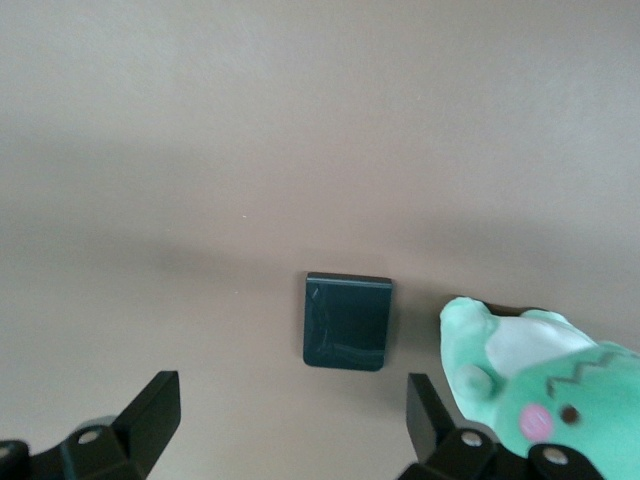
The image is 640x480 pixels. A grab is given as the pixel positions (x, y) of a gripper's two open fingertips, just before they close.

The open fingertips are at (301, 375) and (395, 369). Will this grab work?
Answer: No

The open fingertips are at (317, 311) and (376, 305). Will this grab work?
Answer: No

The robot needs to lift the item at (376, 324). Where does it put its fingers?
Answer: [[295, 317], [397, 325]]

